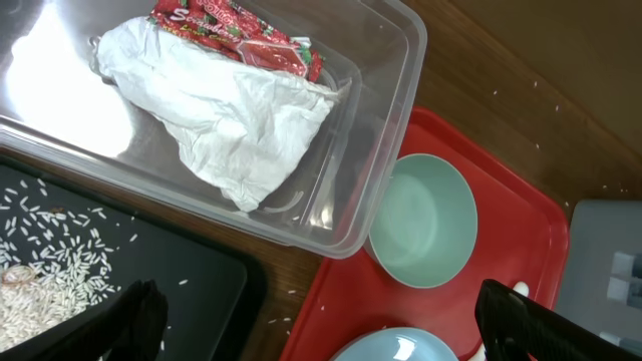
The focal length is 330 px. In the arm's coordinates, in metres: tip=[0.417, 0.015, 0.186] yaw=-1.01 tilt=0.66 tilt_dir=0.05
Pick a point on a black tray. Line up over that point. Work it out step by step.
Black tray: pixel (206, 291)
Going straight down, the gripper lands at: (238, 244)
Offset right in the picture ≈ -0.025 m
Offset up in the picture ≈ -0.038 m
Picture right, in the arm's axes = (cos(yaw), sin(yaw)) = (cos(-1.01), sin(-1.01)) = (0.532, -0.847)
Picture up, in the arm's axes = (-sin(yaw), cos(yaw)) = (0.847, 0.532)
Move = offset right · picture right + offset up · picture up = -0.025 · (0.532, -0.847) + (-0.038) · (0.847, 0.532) = (-0.045, 0.001) m
Target = tip + move = (0.417, 0.015) + (-0.045, 0.001) = (0.372, 0.016) m
Distance to move = √((-0.045)² + 0.001²) = 0.045 m
Already lined up (within 0.02 m)? 0.045 ≥ 0.02, so no
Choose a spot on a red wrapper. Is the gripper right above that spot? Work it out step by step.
Red wrapper: pixel (236, 35)
Going straight down, the gripper lands at: (238, 244)
Offset right in the picture ≈ -0.012 m
Offset up in the picture ≈ 0.169 m
Picture right, in the arm's axes = (cos(yaw), sin(yaw)) = (cos(-1.01), sin(-1.01)) = (0.532, -0.847)
Picture up, in the arm's axes = (-sin(yaw), cos(yaw)) = (0.847, 0.532)
Move = offset right · picture right + offset up · picture up = -0.012 · (0.532, -0.847) + 0.169 · (0.847, 0.532) = (0.137, 0.100) m
Target = tip + move = (0.417, 0.015) + (0.137, 0.100) = (0.554, 0.115) m
Distance to move = √(0.137² + 0.100²) = 0.170 m
Lined up (within 0.02 m)? 0.170 ≥ 0.02, so no
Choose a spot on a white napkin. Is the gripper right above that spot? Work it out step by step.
White napkin: pixel (222, 111)
Going straight down, the gripper lands at: (238, 244)
Offset right in the picture ≈ -0.020 m
Offset up in the picture ≈ 0.104 m
Picture right, in the arm's axes = (cos(yaw), sin(yaw)) = (cos(-1.01), sin(-1.01)) = (0.532, -0.847)
Picture up, in the arm's axes = (-sin(yaw), cos(yaw)) = (0.847, 0.532)
Move = offset right · picture right + offset up · picture up = -0.020 · (0.532, -0.847) + 0.104 · (0.847, 0.532) = (0.077, 0.072) m
Target = tip + move = (0.417, 0.015) + (0.077, 0.072) = (0.494, 0.087) m
Distance to move = √(0.077² + 0.072²) = 0.105 m
Lined up (within 0.02 m)? 0.105 ≥ 0.02, so no
